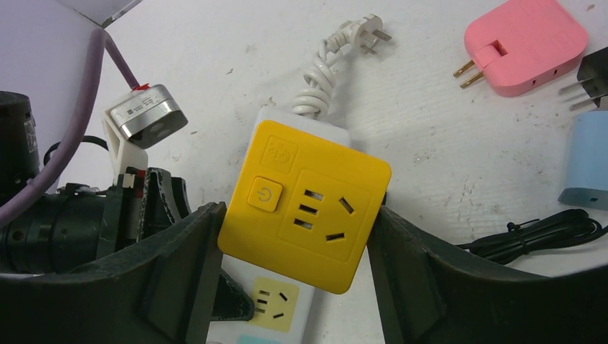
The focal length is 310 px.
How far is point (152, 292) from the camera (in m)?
0.078
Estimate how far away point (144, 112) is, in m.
0.210
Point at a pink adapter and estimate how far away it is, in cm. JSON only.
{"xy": [526, 39], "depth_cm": 20.7}
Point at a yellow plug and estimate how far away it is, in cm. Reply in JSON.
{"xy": [311, 188], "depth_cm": 12.4}
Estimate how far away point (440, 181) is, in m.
0.227
